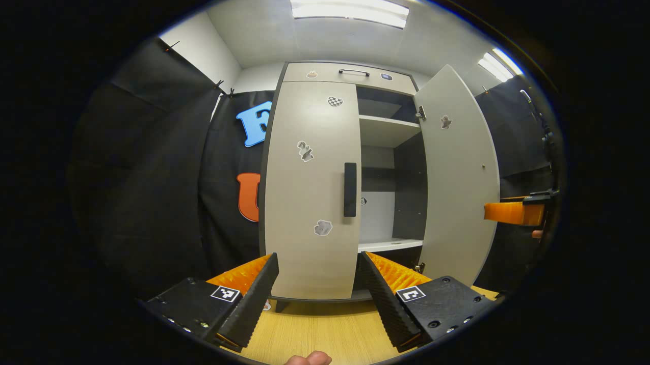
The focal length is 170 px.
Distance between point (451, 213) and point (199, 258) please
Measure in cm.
111.7 cm.
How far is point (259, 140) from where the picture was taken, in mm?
857 mm.
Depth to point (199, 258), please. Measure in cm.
59.4 cm.
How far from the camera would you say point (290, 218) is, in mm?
383 mm.
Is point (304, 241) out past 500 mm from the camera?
No.
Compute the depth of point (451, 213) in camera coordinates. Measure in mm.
319 mm.
